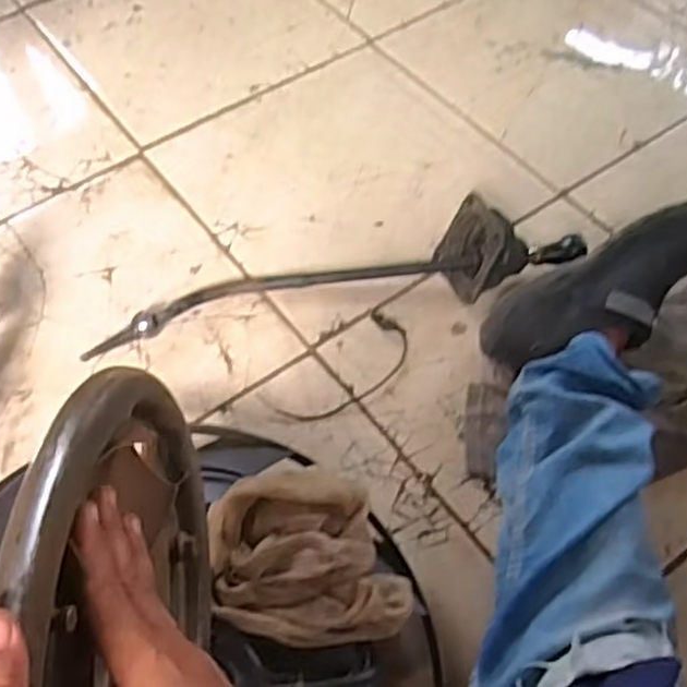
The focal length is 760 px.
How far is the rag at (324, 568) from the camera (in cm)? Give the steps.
Opposite edges: (213, 584), (412, 586)
Physical size: about 17.1 cm
Apparent size = sqrt((412 - 213)^2 + (586 - 584)^2) = 199 px
Distance from the camera = focal length * physical size / apparent size = 760 * 17.1 / 199 = 65.3 cm
